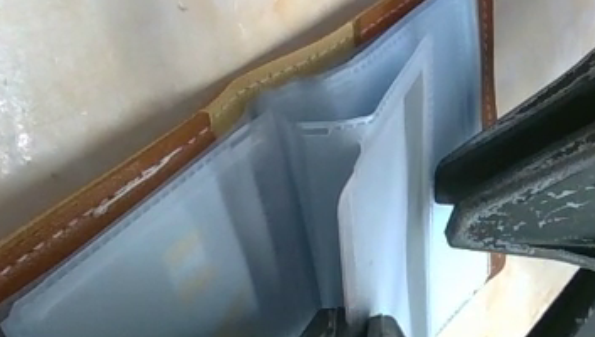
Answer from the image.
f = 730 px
Input: Length of the straight line joining the spot at pixel (343,164) and the spot at pixel (277,201) in cm?
Output: 1.5 cm
Input: the depth at the spot at pixel (90,64) in cm?
Output: 11.5 cm
Input: What is the distance between the camera and the spot at pixel (526,80) in cm?
Output: 23.3 cm
Input: What is the true 3D distance from the spot at pixel (90,64) to the spot at pixel (477,51) in cm?
Output: 11.1 cm
Input: What depth does the camera see the spot at pixel (9,336) at in cm?
Output: 10.3 cm
Input: Is the spot at pixel (85,235) less than 6 cm from the camera?
Output: nope
